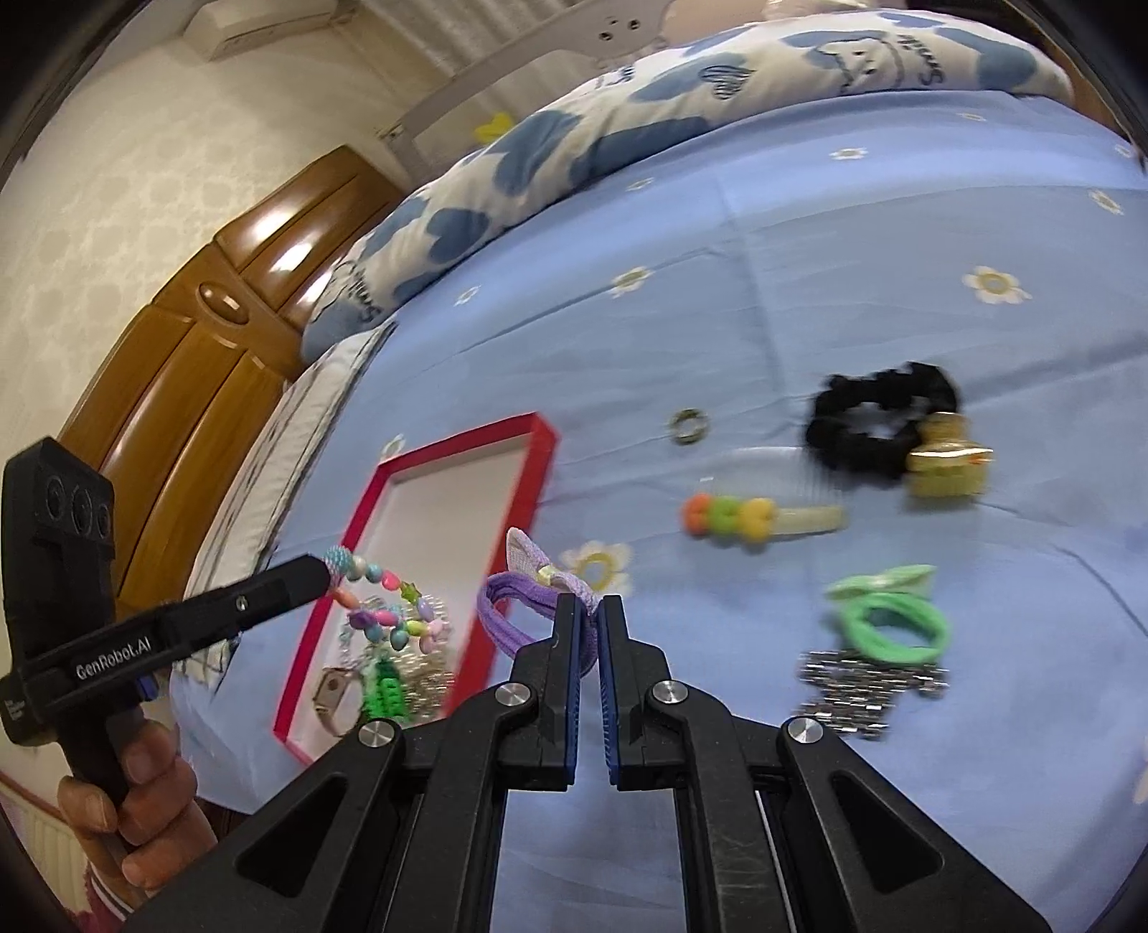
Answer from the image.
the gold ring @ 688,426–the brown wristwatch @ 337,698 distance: 330 mm.
